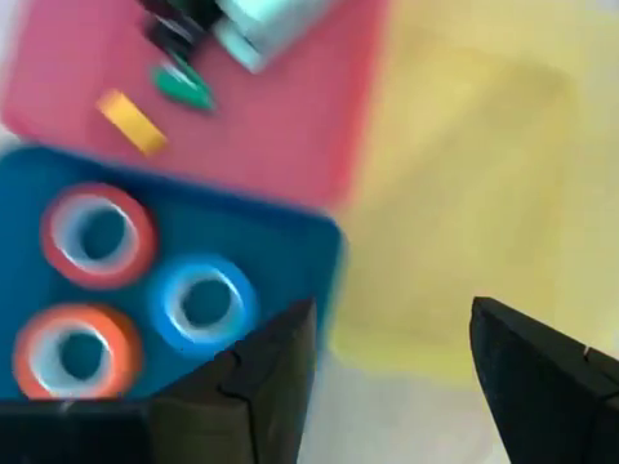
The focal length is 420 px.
Along its own axes, the gripper should go toward the red tray at pixel (284, 116) by 59 millimeters to the left and 34 millimeters up.
The blue tray at pixel (284, 245) is positioned to the gripper's left.
